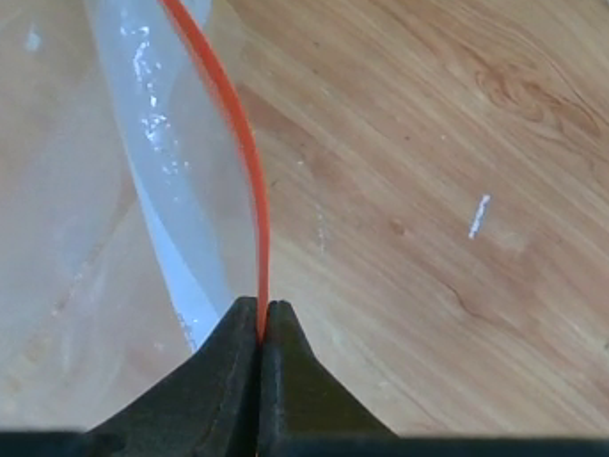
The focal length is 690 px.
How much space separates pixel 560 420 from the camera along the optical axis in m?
0.391

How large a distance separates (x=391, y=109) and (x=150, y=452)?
32.4 centimetres

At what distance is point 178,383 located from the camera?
9.6 centimetres

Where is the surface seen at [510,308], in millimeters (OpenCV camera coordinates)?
(115, 44, 387)

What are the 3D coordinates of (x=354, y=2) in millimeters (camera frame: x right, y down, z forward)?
(27, -122, 375)

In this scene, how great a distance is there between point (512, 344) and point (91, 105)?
26.0 cm

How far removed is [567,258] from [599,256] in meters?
0.020

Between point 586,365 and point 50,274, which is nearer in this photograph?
point 50,274

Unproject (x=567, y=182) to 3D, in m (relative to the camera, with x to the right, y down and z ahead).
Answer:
(0.150, -0.026, 0.396)

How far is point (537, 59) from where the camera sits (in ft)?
1.293

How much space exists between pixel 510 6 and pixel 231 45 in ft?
0.527

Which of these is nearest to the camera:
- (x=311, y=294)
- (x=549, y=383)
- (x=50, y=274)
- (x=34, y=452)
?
(x=34, y=452)

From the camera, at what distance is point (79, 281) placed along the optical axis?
344mm

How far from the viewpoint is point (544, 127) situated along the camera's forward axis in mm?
394

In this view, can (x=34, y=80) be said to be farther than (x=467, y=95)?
No

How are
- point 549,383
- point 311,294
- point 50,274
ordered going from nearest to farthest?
point 50,274 < point 311,294 < point 549,383

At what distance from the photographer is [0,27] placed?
340 millimetres

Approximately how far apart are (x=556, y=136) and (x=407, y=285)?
0.402ft

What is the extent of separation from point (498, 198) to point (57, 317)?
243mm

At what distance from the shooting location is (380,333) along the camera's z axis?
373mm

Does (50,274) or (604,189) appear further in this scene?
(604,189)

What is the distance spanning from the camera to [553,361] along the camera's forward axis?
391mm

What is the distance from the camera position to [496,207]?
0.387 meters
